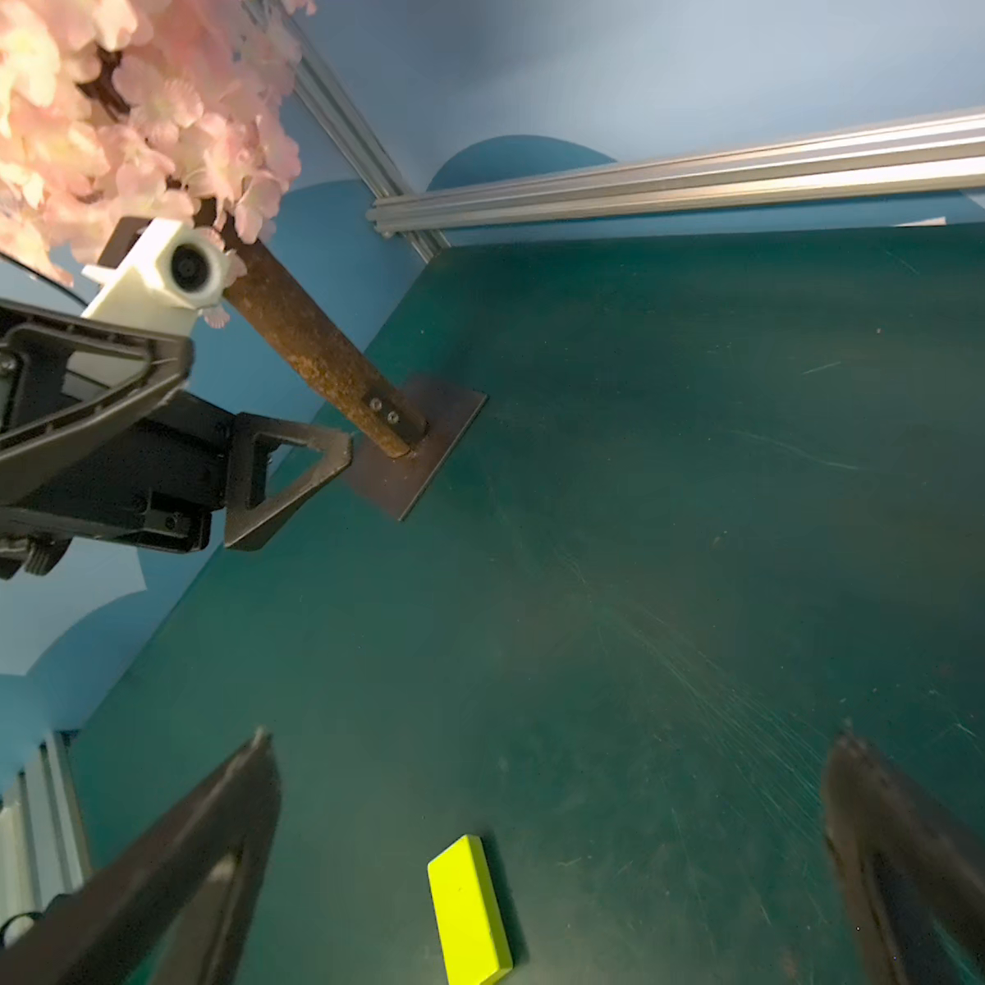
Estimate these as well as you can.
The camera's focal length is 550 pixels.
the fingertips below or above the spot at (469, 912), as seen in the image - above
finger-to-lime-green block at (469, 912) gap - 26.6 centimetres
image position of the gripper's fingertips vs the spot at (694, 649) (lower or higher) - lower
